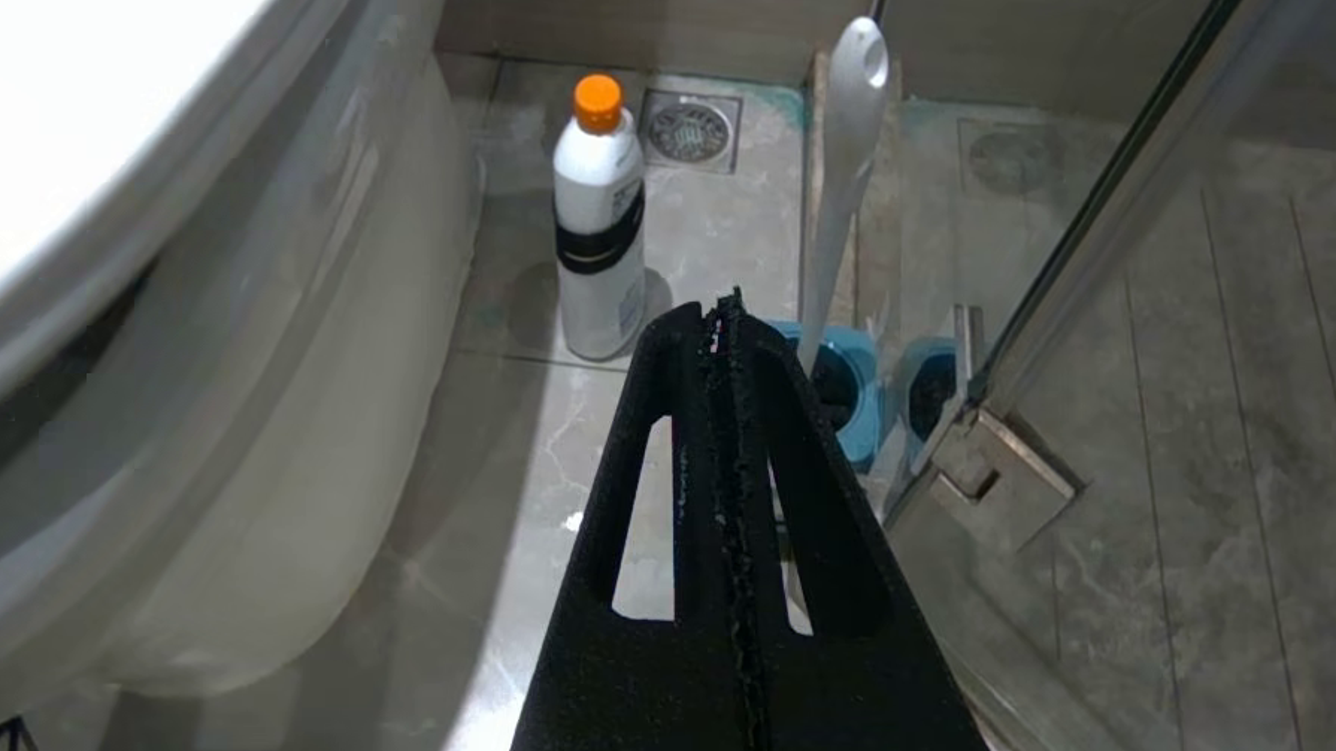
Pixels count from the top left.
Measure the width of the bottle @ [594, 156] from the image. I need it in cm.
6.6
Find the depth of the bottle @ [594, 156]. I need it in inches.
25.2
